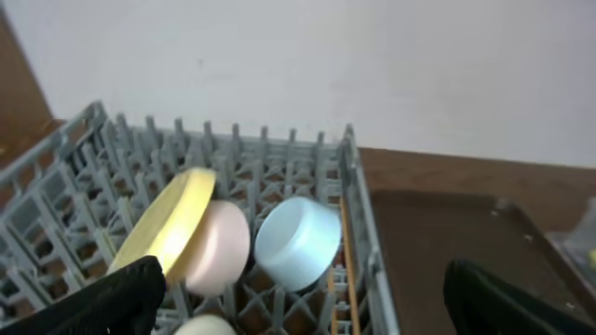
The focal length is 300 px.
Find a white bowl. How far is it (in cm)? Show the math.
Location: (299, 236)
Edge pixels: (273, 279), (322, 205)
Apparent size = sqrt((322 - 273)^2 + (279 - 205)^2) = 89 px
True size ≈ 10.4 cm
Depth = focal length * true size / apparent size = 300 * 10.4 / 89 = 35.1 cm
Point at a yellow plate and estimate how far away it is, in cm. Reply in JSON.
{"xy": [166, 226], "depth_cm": 28.0}
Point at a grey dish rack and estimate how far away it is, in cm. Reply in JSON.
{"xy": [81, 185], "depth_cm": 50.3}
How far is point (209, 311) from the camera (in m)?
0.368
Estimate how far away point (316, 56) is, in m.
0.585
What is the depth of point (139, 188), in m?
0.443
